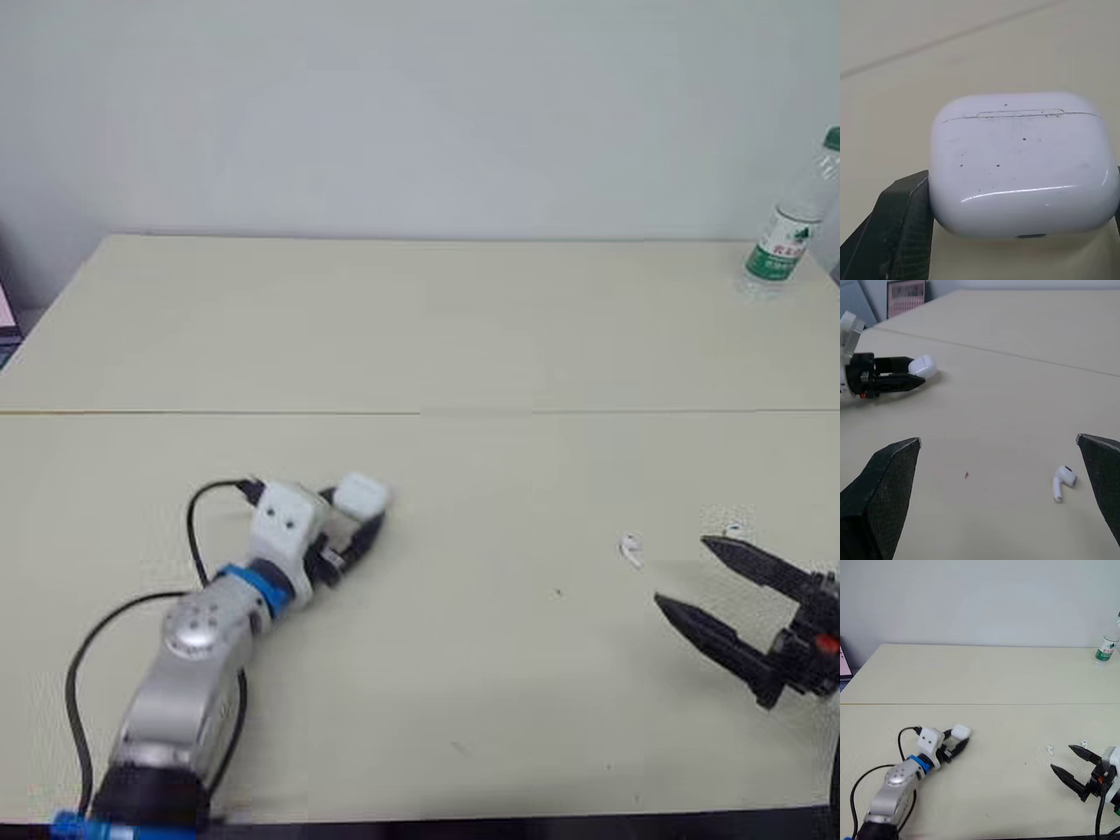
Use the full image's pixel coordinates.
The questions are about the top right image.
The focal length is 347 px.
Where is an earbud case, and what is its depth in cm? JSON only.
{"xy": [1024, 172], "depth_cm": 8.4}
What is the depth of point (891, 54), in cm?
18.4
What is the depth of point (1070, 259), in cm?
10.0
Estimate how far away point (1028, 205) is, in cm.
8.1
